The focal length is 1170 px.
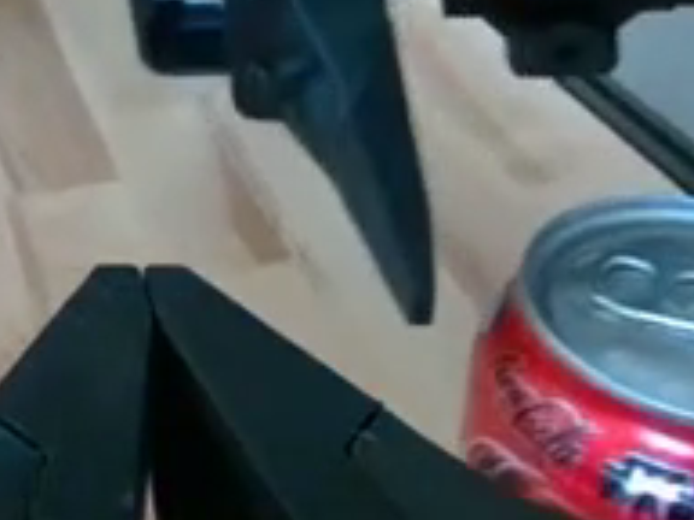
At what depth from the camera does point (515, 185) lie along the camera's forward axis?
0.438 m

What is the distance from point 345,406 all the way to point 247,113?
0.185 m

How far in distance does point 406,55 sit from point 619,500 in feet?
1.132

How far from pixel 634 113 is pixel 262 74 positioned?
0.864 feet

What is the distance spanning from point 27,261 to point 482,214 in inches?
6.15

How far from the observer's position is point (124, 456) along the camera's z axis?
0.070m

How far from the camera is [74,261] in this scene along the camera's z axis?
0.391m

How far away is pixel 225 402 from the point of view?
0.079 meters

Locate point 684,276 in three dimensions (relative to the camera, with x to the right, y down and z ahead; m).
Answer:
(0.051, 0.002, 0.203)

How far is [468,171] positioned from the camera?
445 mm

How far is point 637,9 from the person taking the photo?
0.258 metres

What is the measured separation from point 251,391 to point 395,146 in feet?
0.423

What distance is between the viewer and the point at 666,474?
18.2cm

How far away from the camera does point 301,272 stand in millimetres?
395

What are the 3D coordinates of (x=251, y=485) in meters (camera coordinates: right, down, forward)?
(-0.006, 0.013, 0.073)

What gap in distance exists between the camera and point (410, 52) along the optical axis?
51.2 cm

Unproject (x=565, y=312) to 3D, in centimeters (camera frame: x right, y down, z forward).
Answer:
(3.2, 0.7, 19.5)
